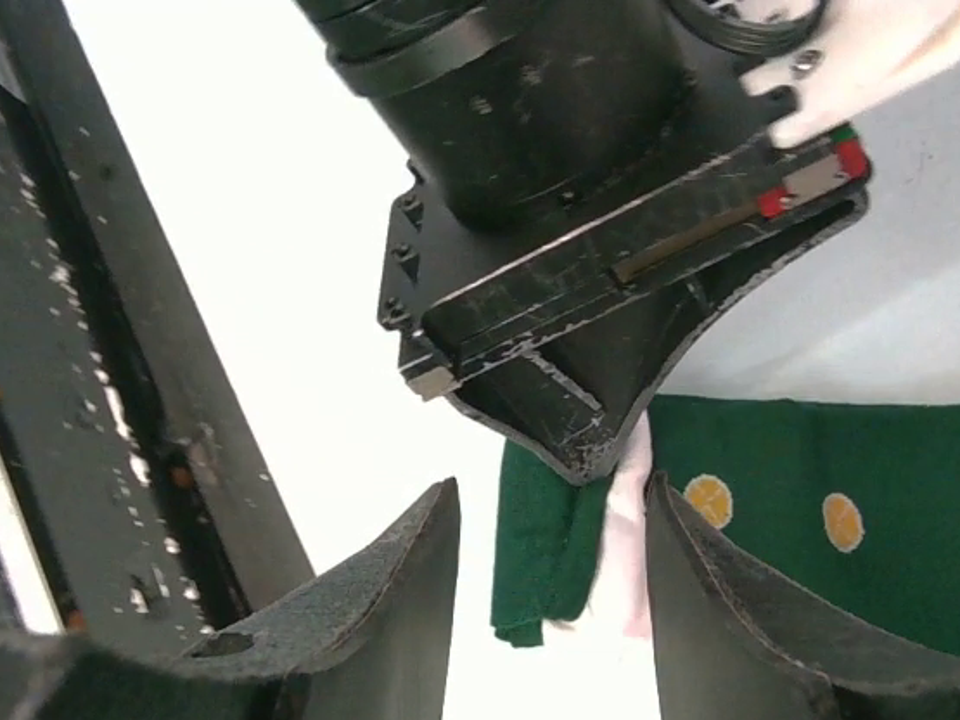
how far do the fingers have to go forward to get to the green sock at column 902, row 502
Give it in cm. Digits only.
4.6
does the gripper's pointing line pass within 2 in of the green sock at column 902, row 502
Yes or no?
No.
